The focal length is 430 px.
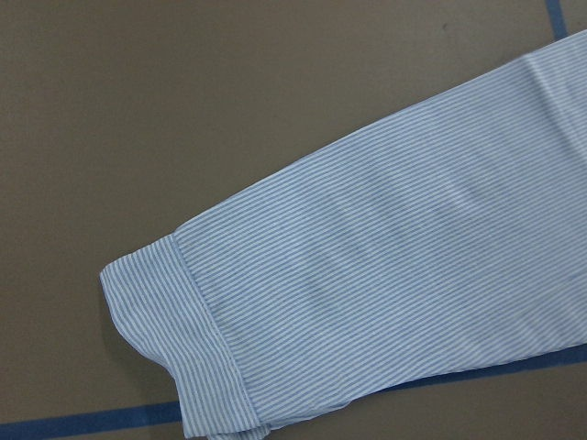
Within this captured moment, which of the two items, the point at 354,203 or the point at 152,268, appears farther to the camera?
the point at 354,203

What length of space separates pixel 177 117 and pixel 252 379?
15.0 cm

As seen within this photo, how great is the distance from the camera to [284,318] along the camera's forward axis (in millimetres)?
228

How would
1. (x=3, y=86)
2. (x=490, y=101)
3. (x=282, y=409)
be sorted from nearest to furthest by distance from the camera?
(x=282, y=409) < (x=3, y=86) < (x=490, y=101)

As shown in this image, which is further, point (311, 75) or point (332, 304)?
point (311, 75)

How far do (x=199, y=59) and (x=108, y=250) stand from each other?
0.123 metres

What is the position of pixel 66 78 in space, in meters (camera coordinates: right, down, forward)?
(-0.130, -0.082, 0.243)

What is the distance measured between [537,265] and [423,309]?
0.249 ft

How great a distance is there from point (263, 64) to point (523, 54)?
6.65 inches

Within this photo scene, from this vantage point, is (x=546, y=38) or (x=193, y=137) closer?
(x=193, y=137)

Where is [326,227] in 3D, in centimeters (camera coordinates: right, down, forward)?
(1.8, 0.3, 24.0)

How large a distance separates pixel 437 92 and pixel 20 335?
272 mm

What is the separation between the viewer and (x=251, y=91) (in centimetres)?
25.2

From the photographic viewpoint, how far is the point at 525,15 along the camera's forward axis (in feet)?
0.923

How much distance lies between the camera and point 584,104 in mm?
272

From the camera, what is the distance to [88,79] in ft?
0.800

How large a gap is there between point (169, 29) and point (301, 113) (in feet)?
0.306

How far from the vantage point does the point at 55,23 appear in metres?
0.248

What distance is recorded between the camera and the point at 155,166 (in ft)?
0.784

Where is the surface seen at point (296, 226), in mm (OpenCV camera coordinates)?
(2, 2, 238)

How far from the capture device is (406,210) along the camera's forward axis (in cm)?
24.6

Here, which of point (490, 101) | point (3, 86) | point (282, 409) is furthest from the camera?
point (490, 101)

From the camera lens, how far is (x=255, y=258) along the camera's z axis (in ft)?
0.759
